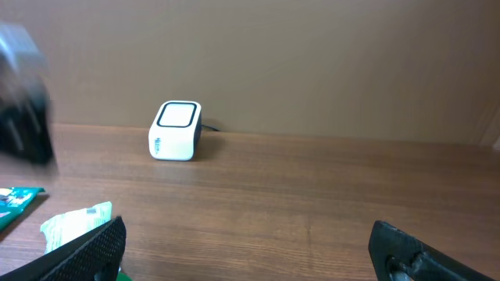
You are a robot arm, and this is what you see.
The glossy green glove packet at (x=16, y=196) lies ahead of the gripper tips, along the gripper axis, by 0.23m.
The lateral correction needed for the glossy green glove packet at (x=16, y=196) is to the left.
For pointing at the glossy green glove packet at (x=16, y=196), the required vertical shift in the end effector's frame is down.
